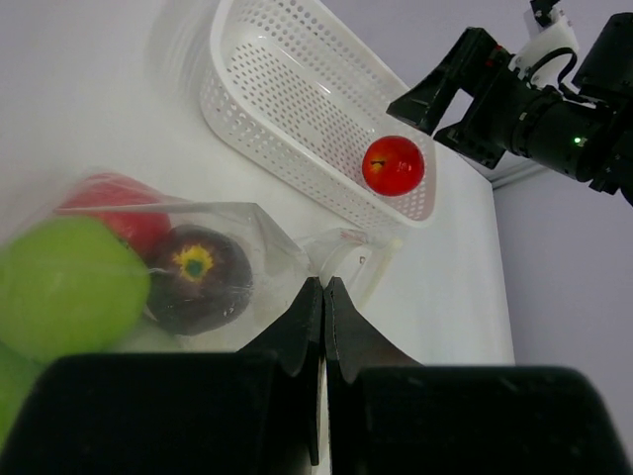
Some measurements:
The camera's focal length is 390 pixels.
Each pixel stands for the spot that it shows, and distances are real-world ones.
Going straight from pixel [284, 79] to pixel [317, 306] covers 47.7 centimeters.
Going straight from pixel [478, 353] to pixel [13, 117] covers 68.5 centimeters.
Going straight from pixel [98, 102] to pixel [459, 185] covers 66.6 centimeters.
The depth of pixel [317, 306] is 11.3 centimeters.
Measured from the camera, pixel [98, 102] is 35.0 centimeters away.
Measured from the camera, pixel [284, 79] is 52.4 centimeters away.
